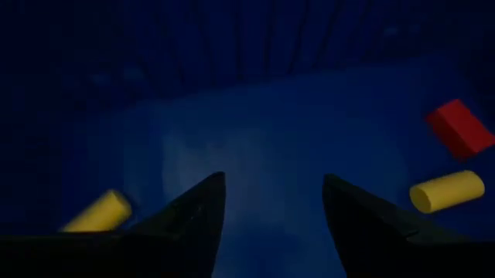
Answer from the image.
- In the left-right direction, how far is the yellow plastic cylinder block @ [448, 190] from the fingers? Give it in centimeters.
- Something like 18.8 centimetres right.
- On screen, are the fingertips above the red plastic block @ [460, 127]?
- No.
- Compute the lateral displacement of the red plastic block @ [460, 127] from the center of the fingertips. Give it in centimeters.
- 22.0 centimetres right or so.
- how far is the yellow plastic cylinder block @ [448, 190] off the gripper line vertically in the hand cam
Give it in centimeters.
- The yellow plastic cylinder block @ [448, 190] is 7.9 centimetres down.
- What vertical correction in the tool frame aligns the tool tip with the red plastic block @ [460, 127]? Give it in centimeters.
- For the arm to point straight at the red plastic block @ [460, 127], its up/down shift in the tool frame is 2.7 centimetres down.
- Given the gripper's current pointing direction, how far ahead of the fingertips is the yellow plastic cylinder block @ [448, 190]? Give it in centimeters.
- Something like 11.9 centimetres.
